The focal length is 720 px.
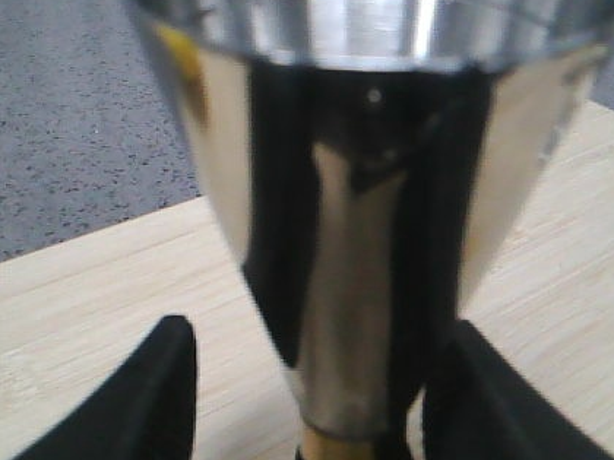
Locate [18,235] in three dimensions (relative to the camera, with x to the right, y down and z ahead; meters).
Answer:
(-0.099, 0.002, 0.252)

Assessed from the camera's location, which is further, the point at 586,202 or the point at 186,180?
the point at 186,180

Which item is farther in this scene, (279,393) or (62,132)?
(62,132)

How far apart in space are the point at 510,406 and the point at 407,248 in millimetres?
37

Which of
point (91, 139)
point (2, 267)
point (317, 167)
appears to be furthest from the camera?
point (91, 139)

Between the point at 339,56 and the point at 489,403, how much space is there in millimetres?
45

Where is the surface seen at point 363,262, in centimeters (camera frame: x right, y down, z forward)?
(0.5, 0.3, 6.3)

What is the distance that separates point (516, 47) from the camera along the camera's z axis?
8.0cm

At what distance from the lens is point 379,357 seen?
0.249 ft

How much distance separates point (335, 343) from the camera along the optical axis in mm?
74

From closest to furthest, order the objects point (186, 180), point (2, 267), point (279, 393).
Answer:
point (279, 393) → point (2, 267) → point (186, 180)

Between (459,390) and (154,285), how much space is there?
0.13 metres

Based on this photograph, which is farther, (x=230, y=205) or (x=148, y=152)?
(x=148, y=152)

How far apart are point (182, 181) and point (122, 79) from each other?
4.20 inches

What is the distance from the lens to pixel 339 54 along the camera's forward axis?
8.6 centimetres

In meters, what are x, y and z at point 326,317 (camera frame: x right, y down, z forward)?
(0.002, 0.008, 0.070)

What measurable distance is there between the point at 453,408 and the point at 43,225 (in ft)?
0.64

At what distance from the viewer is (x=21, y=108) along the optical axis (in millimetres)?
331

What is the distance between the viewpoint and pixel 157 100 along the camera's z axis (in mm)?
341

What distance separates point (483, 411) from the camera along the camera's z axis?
8.8cm

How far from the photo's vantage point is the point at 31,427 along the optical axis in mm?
165

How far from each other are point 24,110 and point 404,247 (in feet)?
1.01

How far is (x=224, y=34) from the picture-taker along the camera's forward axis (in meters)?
0.08
